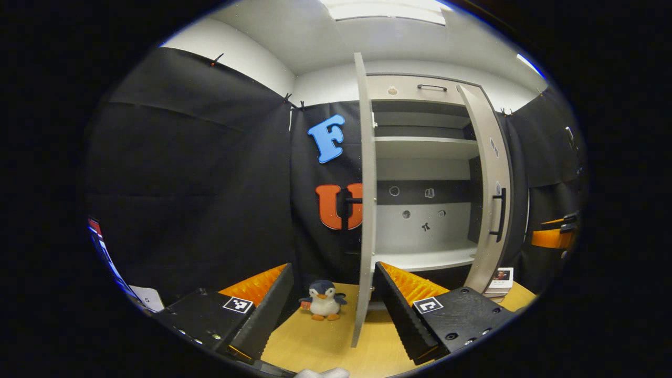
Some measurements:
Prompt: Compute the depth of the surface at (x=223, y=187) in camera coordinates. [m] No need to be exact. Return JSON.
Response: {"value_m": 0.63}

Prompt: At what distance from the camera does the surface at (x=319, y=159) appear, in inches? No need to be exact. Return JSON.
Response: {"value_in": 42}

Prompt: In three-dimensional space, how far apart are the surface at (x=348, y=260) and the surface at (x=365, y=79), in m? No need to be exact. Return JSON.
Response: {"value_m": 1.07}

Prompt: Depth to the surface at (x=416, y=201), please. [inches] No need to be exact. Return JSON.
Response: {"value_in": 26}

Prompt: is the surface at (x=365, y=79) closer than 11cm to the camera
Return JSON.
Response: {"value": false}

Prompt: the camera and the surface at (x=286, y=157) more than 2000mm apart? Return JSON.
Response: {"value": false}

